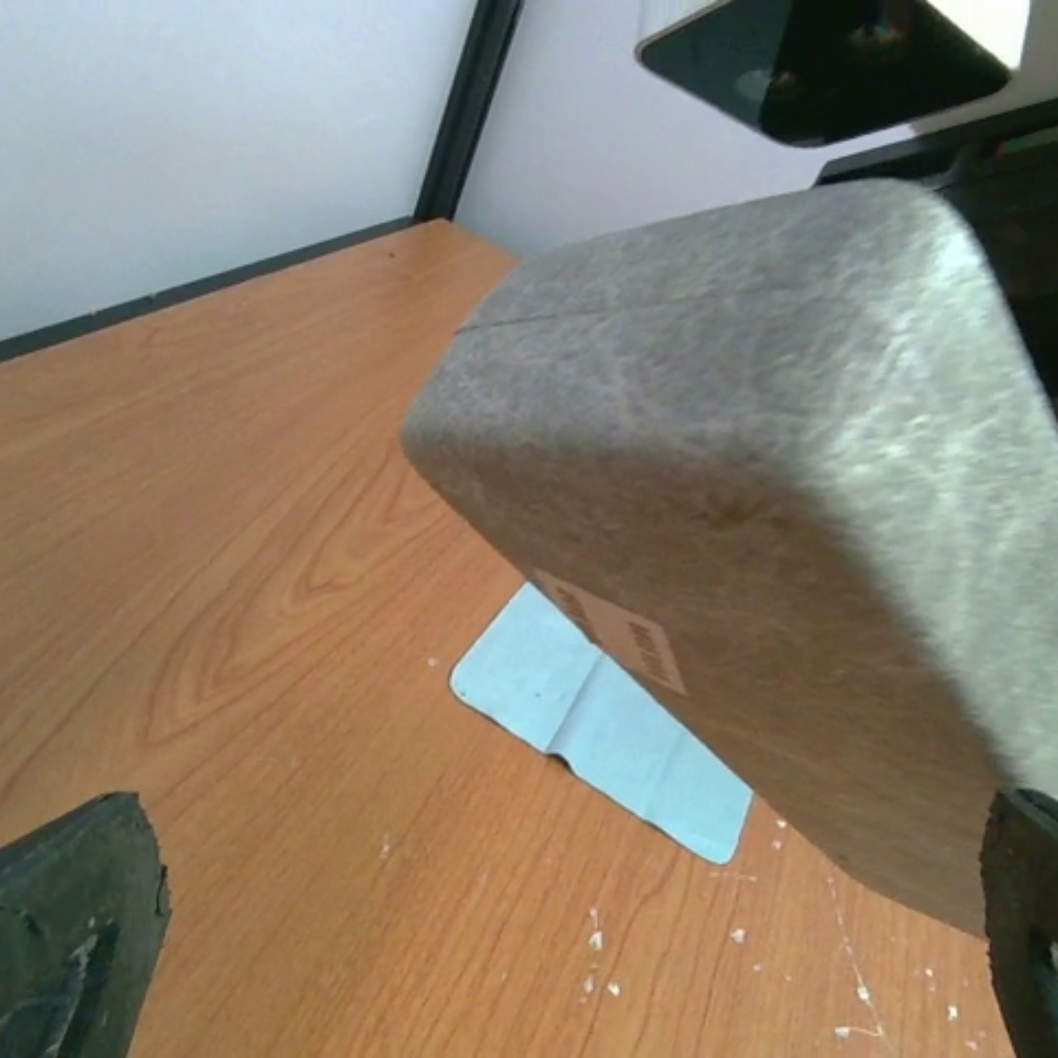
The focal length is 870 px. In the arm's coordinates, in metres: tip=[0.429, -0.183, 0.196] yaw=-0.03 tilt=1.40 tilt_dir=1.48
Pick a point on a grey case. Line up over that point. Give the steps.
Grey case: at (754, 430)
Going straight down, the gripper lands at: (567, 847)
Gap right in the image ≈ -0.005 m (measured in the arm's xy plane; from this camera angle, the point appears right of the landing spot)
Gap up in the image ≈ 0.001 m
Image right, in the arm's axes = (cos(yaw), sin(yaw)) = (cos(-0.03), sin(-0.03)) = (1.000, -0.030)
Image up, in the arm's axes = (-sin(yaw), cos(yaw)) = (0.030, 1.000)
Move = gap right * image right + gap up * image up = -0.005 * (1.000, -0.030) + 0.001 * (0.030, 1.000) = (-0.005, 0.001) m
Goal = tip + move = (0.429, -0.183) + (-0.005, 0.001) = (0.424, -0.182) m
Length of the move = sqrt((-0.005)^2 + 0.001^2) = 0.005 m
Already lined up (within 0.02 m)? 0.005 < 0.02, so yes
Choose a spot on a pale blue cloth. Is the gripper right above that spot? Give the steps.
Pale blue cloth: at (534, 677)
Going straight down, the gripper lands at: (567, 847)
Gap right in the image ≈ 0.053 m (measured in the arm's xy plane; from this camera angle, the point appears left of the landing spot)
Gap up in the image ≈ 0.221 m
Image right, in the arm's axes = (cos(yaw), sin(yaw)) = (cos(-0.03), sin(-0.03)) = (1.000, -0.030)
Image up, in the arm's axes = (-sin(yaw), cos(yaw)) = (0.030, 1.000)
Move = gap right * image right + gap up * image up = 0.053 * (1.000, -0.030) + 0.221 * (0.030, 1.000) = (0.060, 0.219) m
Goal = tip + move = (0.429, -0.183) + (0.060, 0.219) = (0.489, 0.036) m
Length of the move = sqrt(0.060^2 + 0.219^2) = 0.227 m
Lined up (within 0.02 m)? 0.227 >= 0.02, so no
